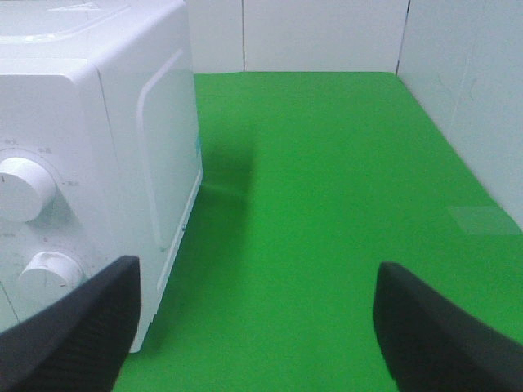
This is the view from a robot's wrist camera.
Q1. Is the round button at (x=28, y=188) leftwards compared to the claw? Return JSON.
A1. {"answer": true}

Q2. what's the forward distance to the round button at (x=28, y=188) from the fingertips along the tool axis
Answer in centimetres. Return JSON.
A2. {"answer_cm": 12.2}

